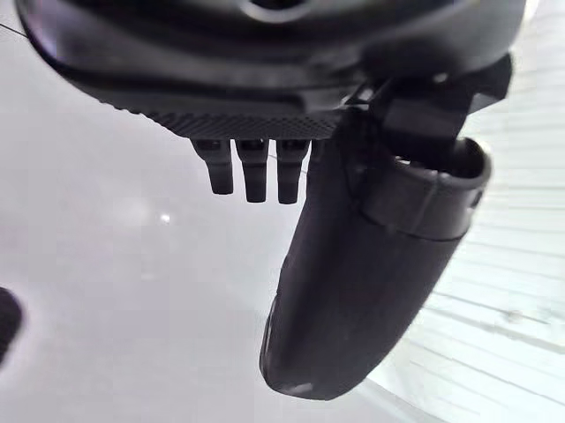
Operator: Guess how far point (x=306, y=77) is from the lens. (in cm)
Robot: 5.2 centimeters.
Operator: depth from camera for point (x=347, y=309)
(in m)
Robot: 0.067 meters.
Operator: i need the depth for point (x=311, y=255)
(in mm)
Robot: 67 millimeters.
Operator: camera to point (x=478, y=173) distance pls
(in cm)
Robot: 5.1 centimeters.
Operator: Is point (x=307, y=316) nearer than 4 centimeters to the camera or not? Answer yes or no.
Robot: No.
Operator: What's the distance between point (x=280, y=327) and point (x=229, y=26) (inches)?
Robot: 2.8 inches.
